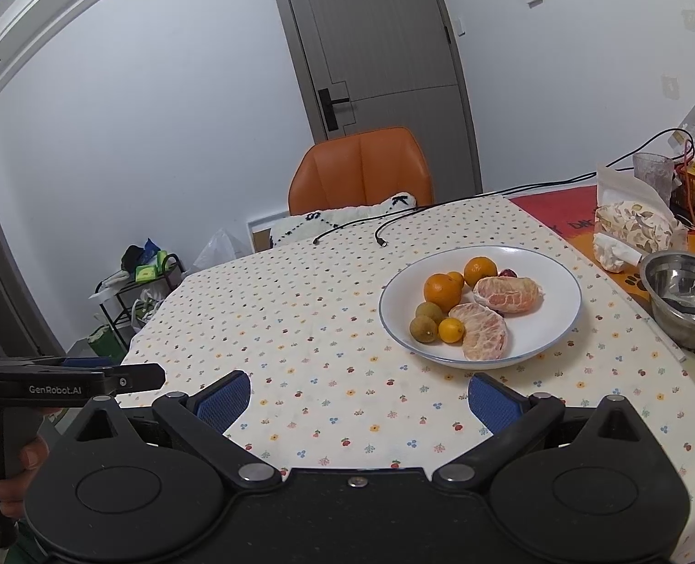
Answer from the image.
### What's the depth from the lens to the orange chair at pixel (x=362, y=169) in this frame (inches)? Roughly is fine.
42in

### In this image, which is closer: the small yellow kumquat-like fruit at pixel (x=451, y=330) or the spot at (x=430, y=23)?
the small yellow kumquat-like fruit at pixel (x=451, y=330)

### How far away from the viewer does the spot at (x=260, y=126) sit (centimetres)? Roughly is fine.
167cm

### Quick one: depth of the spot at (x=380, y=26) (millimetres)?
1440mm

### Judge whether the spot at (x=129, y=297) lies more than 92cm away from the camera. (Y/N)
Y

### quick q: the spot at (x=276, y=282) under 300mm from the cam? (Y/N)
N

